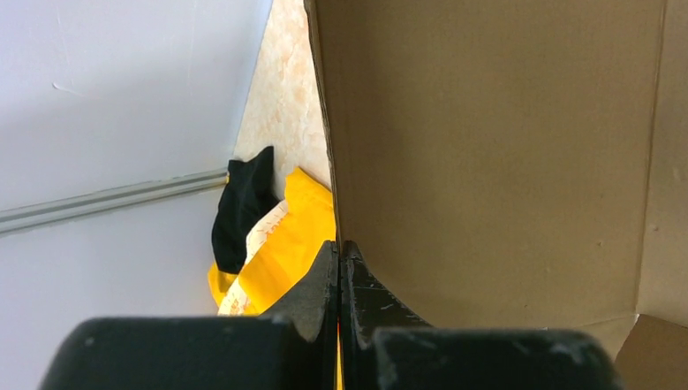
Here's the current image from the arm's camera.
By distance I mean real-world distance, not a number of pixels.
| measured distance the spot at 436,217 to the spot at 292,40 | 14.4 inches |
| point-to-point distance the spot at 28,295–the spot at 263,115 | 18.0 inches |
| the spot at 604,279 depth (from camera) | 9.0 inches |
| far object the spot at 436,217 vs the spot at 614,270 | the spot at 614,270 |
| the spot at 516,297 to the spot at 614,270 straight line | 2.6 inches |
| farthest of the spot at 516,297 and the spot at 263,115 | the spot at 263,115 |
| the spot at 292,40 depth (from camera) | 18.8 inches |
